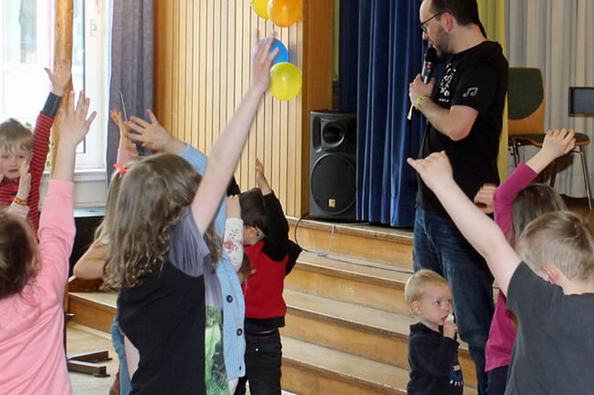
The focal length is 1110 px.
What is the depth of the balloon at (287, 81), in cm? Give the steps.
Edge pixels: (285, 61), (285, 101)
Physical span ≈ 20.1 cm
Span in the image = 101 − 61 = 40 px
Depth = focal length × physical span ÷ span in the image = 1110 × 20.1 ÷ 40 = 557.8 cm
